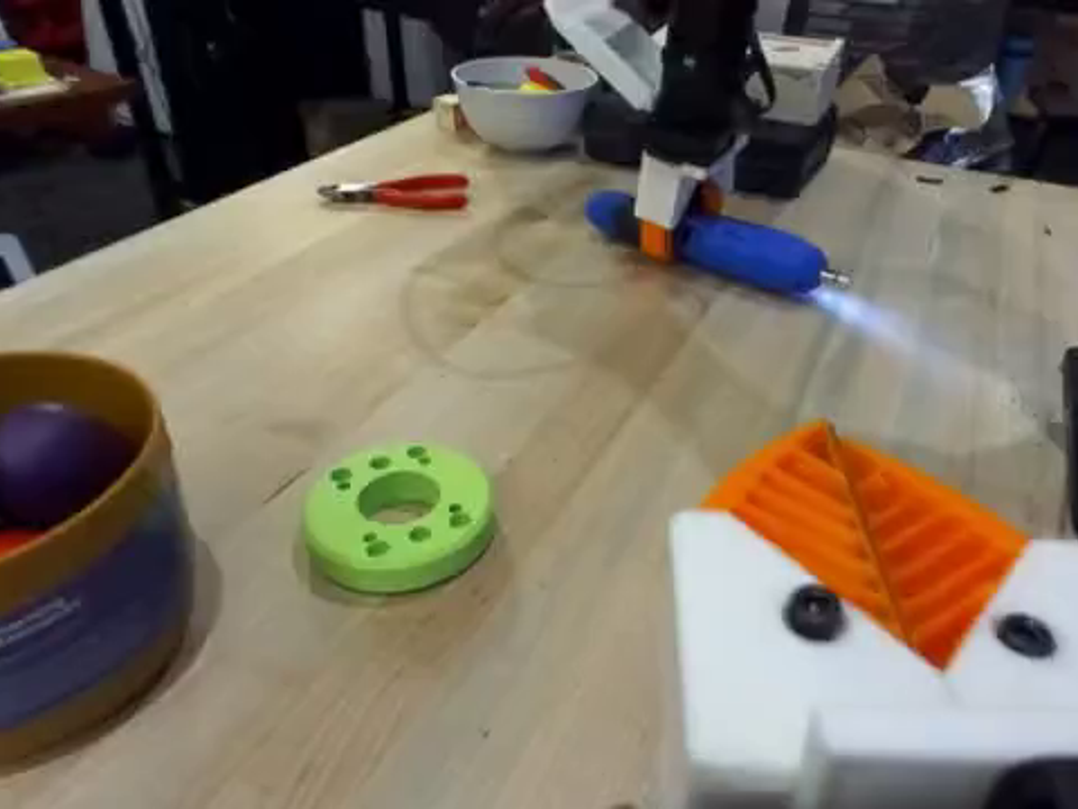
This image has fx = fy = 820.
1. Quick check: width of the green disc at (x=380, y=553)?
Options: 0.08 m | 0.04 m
0.08 m
